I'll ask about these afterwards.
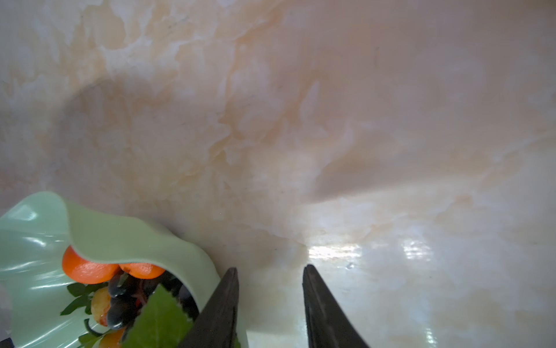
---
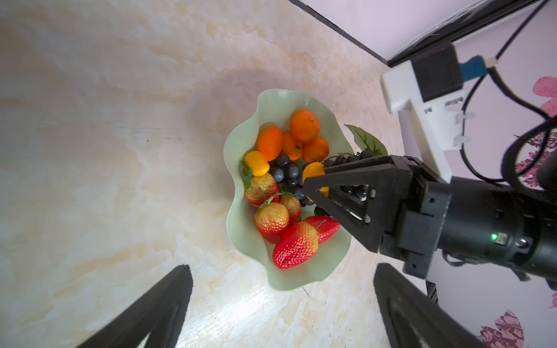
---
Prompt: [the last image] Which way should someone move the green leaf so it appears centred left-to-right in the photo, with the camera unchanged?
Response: left

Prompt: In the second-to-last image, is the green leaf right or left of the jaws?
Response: left

